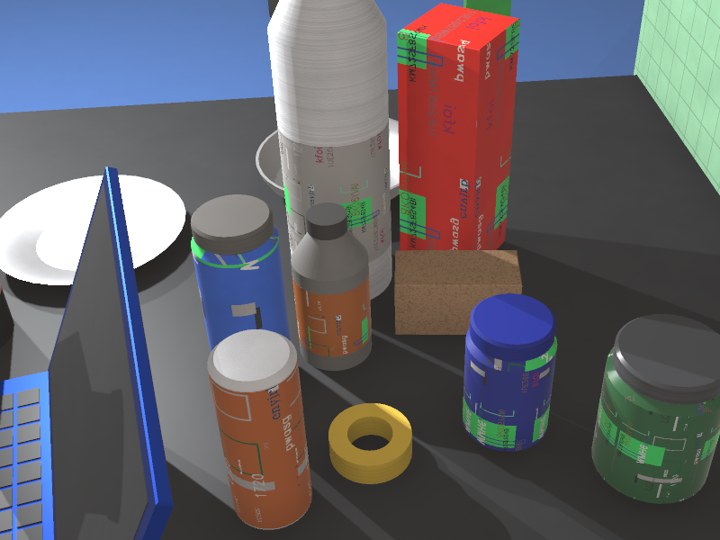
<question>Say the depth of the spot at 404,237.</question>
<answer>81.7 cm</answer>
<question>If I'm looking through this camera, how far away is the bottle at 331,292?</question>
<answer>66.8 cm</answer>
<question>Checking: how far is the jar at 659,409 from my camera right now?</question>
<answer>54.9 cm</answer>
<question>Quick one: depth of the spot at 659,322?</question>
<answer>58.4 cm</answer>
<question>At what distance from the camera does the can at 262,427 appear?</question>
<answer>53.5 cm</answer>
